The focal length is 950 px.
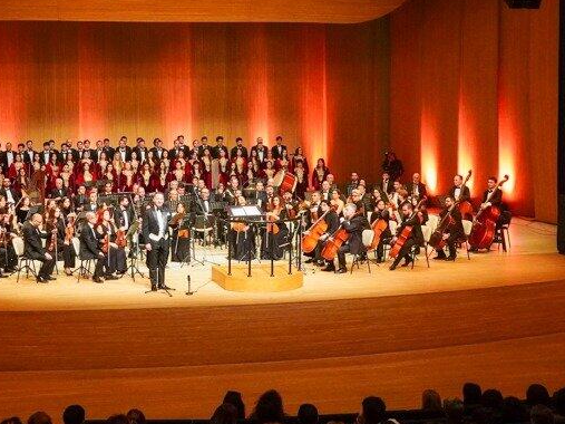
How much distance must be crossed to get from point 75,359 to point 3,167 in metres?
7.46

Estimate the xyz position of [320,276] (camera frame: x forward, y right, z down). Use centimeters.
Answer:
(1127, 42, 74)

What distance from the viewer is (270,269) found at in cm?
1057

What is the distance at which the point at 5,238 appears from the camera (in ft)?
36.2

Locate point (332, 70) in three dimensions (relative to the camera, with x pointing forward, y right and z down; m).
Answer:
(20.11, 1.04, -2.96)

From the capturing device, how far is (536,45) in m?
15.5

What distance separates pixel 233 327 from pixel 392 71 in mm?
12096

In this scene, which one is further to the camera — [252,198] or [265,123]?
[265,123]

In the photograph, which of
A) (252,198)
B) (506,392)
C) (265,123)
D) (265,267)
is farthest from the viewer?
(265,123)

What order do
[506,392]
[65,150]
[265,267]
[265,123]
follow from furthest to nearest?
[265,123], [65,150], [265,267], [506,392]

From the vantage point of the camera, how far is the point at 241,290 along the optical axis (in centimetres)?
1018

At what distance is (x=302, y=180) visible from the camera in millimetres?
17296

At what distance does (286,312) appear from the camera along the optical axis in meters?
9.55

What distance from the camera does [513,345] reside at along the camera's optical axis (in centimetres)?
1023

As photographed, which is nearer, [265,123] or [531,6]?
[531,6]

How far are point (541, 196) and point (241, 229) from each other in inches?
247

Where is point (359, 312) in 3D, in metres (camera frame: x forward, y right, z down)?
(9.80, 0.75, 1.00)

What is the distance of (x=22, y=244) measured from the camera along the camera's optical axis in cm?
1122

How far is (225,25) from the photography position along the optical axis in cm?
1948

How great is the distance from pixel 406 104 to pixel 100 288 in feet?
35.7

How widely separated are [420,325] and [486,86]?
8021 mm

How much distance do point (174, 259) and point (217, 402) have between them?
13.9 ft

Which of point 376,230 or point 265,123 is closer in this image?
point 376,230
